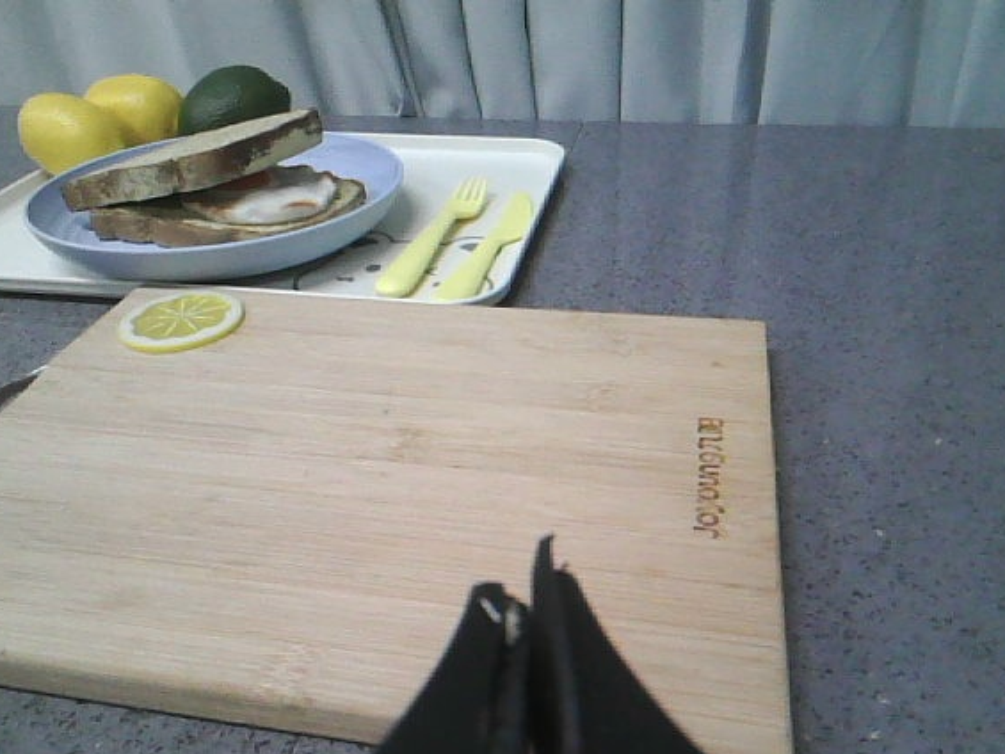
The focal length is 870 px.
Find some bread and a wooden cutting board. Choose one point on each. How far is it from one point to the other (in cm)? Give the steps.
Bread: pixel (198, 160), depth ≈ 47.9 cm
Wooden cutting board: pixel (244, 529), depth ≈ 31.3 cm
Difference across the image ≈ 19.2 cm
Depth difference = 47.9 - 31.3 = 16.6 cm
Distance = sqrt(difference across the image^2 + depth difference^2) = sqrt(19.2^2 + 16.6^2) = 25.4 cm
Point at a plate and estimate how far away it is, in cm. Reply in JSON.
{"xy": [347, 155], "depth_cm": 62.3}
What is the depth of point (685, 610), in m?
0.27
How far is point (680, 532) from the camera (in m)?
0.30
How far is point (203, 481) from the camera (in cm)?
33.6
